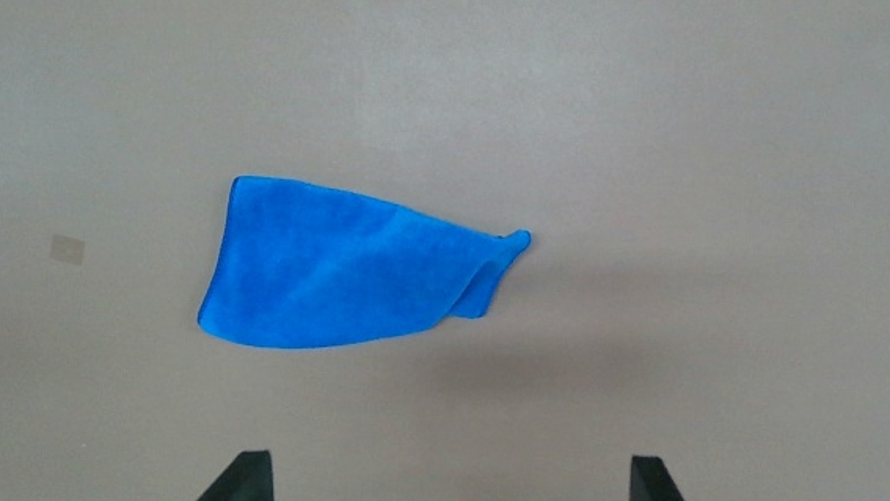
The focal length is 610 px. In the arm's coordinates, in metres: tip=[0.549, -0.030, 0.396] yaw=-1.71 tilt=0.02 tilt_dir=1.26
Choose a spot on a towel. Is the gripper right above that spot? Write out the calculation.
Towel: at (324, 267)
Where the gripper would land: (488, 264)
Offset right in the image ≈ -0.152 m
Offset up in the image ≈ -0.003 m
Image right, in the arm's axes = (cos(yaw), sin(yaw)) = (cos(-1.71), sin(-1.71)) = (-0.139, -0.990)
Image up, in the arm's axes = (-sin(yaw), cos(yaw)) = (0.990, -0.139)
Move = offset right · image right + offset up · image up = -0.152 · (-0.139, -0.990) + (-0.003) · (0.990, -0.139) = (0.018, 0.151) m
New position = tip + move = (0.549, -0.030) + (0.018, 0.151) = (0.567, 0.121) m
Distance to move = √(0.018² + 0.151²) = 0.152 m
Lined up (within 0.02 m)? 0.152 ≥ 0.02, so no
